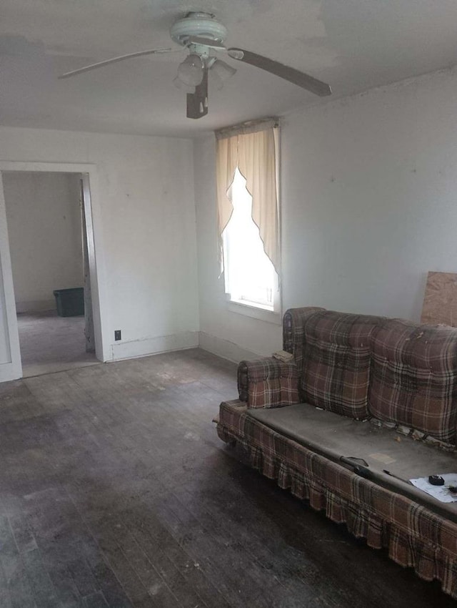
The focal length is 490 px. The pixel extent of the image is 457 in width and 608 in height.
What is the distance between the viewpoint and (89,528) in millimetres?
2500

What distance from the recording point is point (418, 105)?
3148mm

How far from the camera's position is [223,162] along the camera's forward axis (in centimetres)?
494

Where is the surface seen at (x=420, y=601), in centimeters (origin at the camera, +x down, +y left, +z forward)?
(120, -77, 197)

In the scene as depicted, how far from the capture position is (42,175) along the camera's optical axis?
8359 millimetres

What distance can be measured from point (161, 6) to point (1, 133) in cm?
322

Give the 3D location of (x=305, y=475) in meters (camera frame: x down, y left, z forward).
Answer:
(0.88, -0.39, 2.51)

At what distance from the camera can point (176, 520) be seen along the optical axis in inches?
100.0

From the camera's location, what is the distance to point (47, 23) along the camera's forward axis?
2.12 meters

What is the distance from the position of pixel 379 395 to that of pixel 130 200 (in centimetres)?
363

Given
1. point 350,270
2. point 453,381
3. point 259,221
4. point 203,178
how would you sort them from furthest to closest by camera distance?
point 203,178, point 259,221, point 350,270, point 453,381

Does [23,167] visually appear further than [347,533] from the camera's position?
Yes

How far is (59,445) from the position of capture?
11.3ft

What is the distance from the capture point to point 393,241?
3428mm

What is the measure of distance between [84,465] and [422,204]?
278cm

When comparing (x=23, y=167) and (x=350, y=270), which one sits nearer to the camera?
(x=350, y=270)

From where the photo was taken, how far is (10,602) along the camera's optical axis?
79.7 inches

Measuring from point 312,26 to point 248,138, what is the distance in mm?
2347

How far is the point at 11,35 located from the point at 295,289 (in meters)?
2.86

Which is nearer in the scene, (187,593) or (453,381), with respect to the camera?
(187,593)

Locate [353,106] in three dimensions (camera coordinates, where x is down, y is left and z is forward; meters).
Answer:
(-1.44, -0.92, 3.58)

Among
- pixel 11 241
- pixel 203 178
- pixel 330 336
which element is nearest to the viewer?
pixel 330 336

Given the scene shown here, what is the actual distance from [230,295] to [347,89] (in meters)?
2.50
